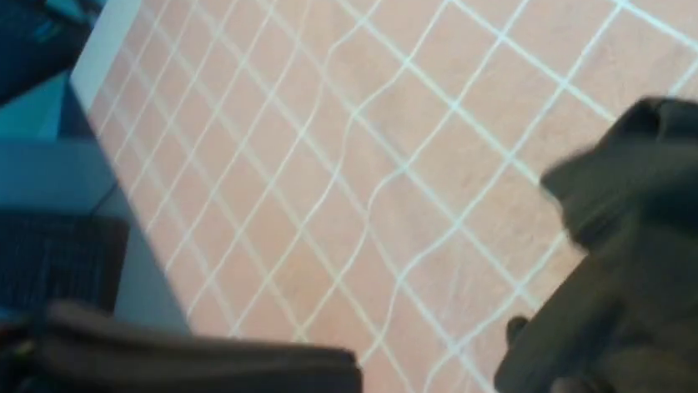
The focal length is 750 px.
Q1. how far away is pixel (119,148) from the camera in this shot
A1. Roughly 67.1 centimeters from the viewpoint.

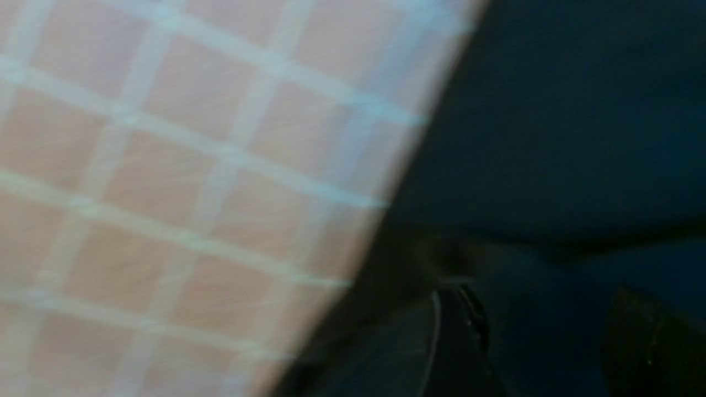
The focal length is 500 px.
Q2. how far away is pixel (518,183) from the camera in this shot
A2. Roughly 22.2 centimeters from the viewpoint.

